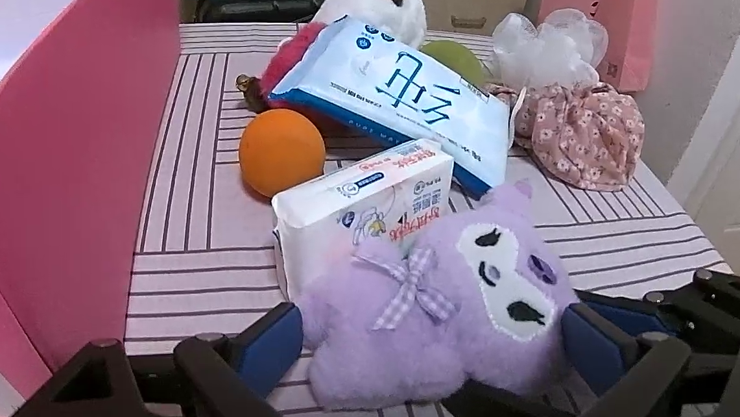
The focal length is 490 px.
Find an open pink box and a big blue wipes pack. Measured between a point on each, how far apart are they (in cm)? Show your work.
Open pink box: pixel (34, 109), depth ≈ 9.3 cm
Big blue wipes pack: pixel (404, 96), depth ≈ 24.7 cm
Offset across the image ≈ 9.4 cm
Depth offset = 24.7 − 9.3 = 15.4 cm
Distance = √(offset across the image² + depth offset²) = √(9.4² + 15.4²) = 18.0 cm
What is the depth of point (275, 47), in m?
0.345
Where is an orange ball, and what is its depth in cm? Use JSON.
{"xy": [282, 154], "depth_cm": 20.3}
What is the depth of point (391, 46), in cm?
25.4
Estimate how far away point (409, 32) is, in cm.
30.0
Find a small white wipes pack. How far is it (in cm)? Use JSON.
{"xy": [358, 206], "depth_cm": 17.0}
